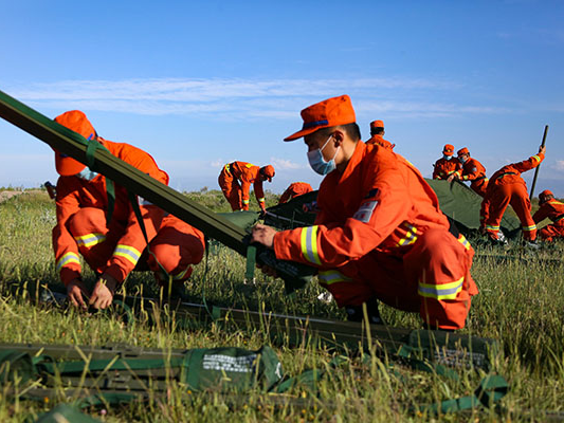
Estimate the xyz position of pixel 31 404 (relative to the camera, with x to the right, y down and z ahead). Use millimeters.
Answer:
(-1168, 899, 2346)

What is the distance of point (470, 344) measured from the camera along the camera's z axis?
9.60 ft

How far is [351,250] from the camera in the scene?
304 centimetres

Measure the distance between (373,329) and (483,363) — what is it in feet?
2.16

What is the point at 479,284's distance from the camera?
200 inches

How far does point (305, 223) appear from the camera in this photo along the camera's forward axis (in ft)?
28.9

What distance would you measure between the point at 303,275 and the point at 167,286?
4.72 ft

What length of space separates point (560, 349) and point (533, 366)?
0.90ft

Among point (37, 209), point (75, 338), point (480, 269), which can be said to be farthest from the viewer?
point (37, 209)

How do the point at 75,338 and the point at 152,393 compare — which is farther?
the point at 75,338

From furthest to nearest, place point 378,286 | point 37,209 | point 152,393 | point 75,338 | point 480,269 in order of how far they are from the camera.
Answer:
point 37,209 → point 480,269 → point 378,286 → point 75,338 → point 152,393

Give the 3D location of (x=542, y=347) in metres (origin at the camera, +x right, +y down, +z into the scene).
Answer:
(1.70, 0.89, 3.35)

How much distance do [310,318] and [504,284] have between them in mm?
2700

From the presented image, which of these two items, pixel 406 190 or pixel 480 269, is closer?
pixel 406 190

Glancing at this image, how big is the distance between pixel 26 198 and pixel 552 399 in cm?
1875

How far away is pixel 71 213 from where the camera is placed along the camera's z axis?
414 centimetres

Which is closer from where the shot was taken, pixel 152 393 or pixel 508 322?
pixel 152 393

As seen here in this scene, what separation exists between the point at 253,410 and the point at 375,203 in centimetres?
141

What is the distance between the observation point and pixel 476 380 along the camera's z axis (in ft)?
9.38

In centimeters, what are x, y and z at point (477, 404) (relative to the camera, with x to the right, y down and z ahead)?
(94, 93, 247)

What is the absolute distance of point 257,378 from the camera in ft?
8.97

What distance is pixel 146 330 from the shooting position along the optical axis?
3519 millimetres

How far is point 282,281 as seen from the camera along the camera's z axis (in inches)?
213
